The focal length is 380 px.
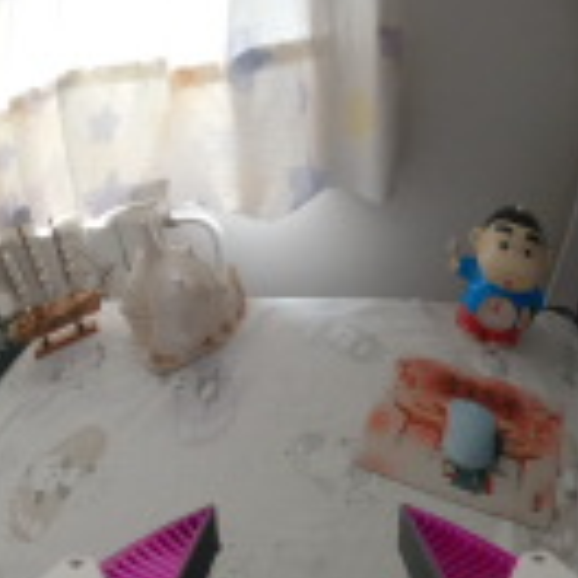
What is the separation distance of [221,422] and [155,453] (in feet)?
0.299

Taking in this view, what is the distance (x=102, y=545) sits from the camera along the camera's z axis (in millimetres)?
303

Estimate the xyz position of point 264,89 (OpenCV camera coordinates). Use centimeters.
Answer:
(-4.2, -32.9, 56.1)

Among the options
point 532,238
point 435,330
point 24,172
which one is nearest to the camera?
point 532,238

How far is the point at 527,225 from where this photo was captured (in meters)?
0.457

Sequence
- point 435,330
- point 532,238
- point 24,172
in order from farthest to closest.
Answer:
point 24,172, point 435,330, point 532,238

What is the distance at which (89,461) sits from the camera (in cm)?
39.1

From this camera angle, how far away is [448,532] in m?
0.105

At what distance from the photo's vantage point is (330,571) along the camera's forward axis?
0.950 ft

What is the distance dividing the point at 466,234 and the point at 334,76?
0.441 m

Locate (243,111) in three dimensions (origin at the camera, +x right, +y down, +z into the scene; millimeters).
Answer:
(-80, -307, 600)

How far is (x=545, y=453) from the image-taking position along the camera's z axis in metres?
0.379

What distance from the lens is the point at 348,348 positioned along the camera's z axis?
55.7 cm

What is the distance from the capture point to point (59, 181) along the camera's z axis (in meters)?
0.732

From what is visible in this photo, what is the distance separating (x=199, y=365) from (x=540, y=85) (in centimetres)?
84.6

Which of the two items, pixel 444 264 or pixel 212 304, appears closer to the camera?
pixel 212 304

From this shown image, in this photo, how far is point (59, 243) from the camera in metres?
0.505

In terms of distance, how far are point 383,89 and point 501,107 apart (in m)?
0.269

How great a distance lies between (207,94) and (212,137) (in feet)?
0.284

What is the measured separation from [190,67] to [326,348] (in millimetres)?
541

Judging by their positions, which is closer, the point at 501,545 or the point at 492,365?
the point at 501,545

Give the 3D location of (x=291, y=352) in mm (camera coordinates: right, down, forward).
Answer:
(3, 91, 551)

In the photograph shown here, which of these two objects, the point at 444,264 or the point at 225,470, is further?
the point at 444,264
